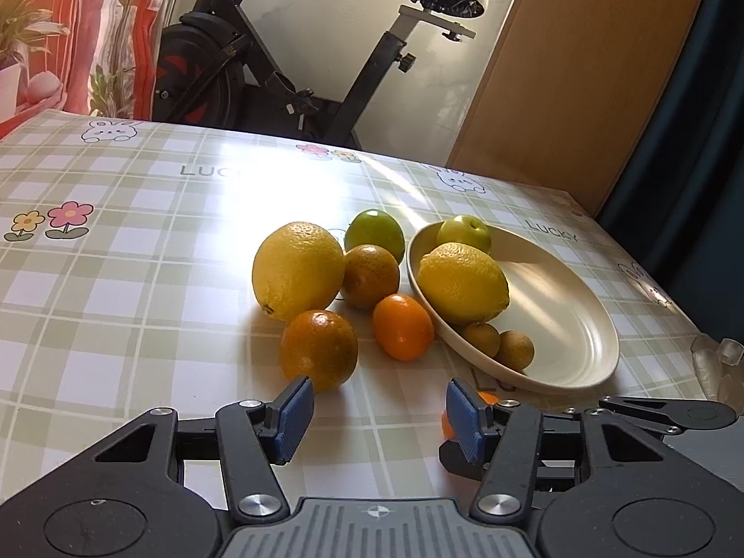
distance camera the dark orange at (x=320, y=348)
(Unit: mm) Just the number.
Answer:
191
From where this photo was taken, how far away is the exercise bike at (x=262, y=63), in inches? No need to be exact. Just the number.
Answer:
38
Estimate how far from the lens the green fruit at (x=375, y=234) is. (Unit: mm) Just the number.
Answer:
285
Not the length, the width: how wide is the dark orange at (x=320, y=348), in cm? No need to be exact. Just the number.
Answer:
4
